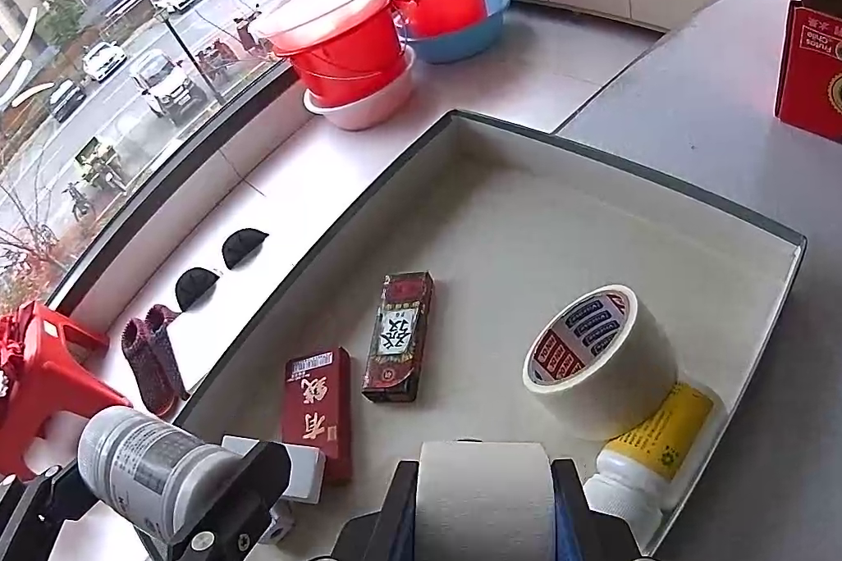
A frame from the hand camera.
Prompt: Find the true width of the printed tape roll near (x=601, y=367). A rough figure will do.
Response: About 5 cm.

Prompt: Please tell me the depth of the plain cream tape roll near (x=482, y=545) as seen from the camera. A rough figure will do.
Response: About 11 cm.

